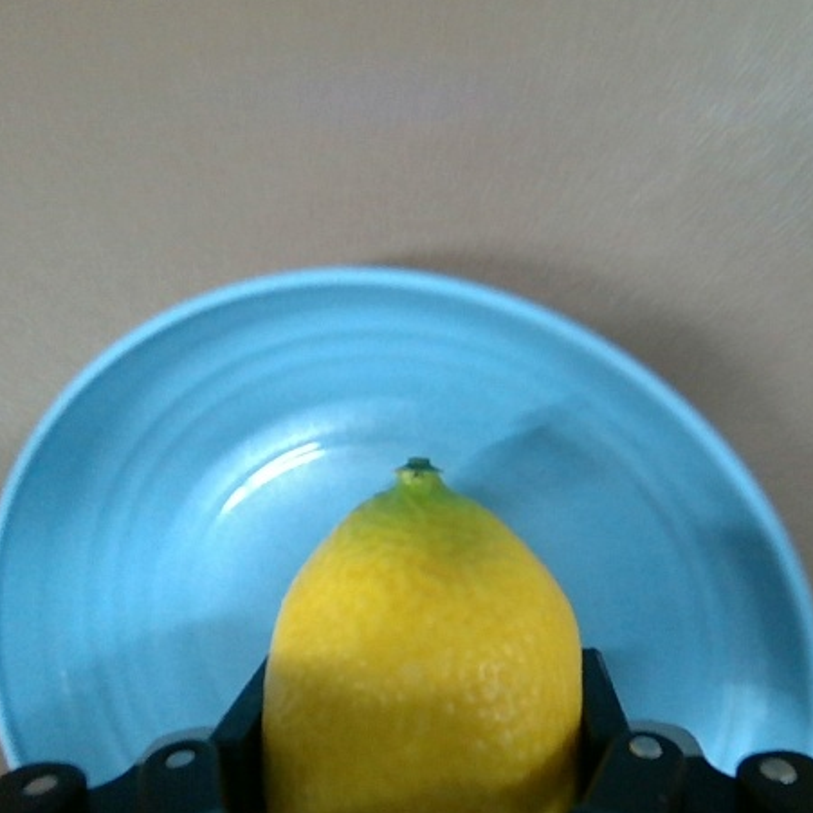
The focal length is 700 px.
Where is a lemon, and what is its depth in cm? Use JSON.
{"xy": [422, 685], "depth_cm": 10.9}
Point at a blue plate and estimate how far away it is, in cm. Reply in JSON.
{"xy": [190, 469], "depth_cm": 17.7}
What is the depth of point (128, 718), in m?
0.19
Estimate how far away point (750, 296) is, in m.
0.15
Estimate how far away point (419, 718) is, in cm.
10.7
